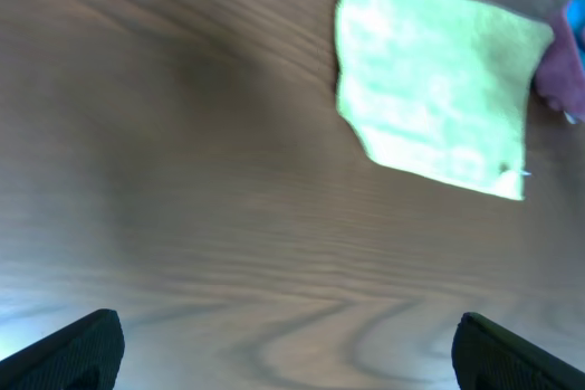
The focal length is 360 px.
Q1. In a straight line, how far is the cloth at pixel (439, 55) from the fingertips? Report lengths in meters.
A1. 0.396

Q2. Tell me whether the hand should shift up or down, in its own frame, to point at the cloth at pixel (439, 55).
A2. up

